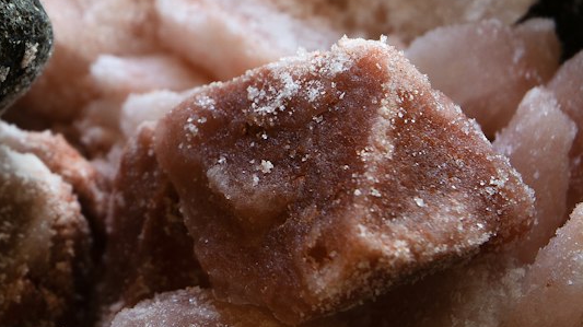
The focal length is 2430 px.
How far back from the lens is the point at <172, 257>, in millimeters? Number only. 254
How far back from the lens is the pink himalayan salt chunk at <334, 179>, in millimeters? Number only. 235
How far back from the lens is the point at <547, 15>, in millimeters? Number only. 287
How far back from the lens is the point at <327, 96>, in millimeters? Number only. 240
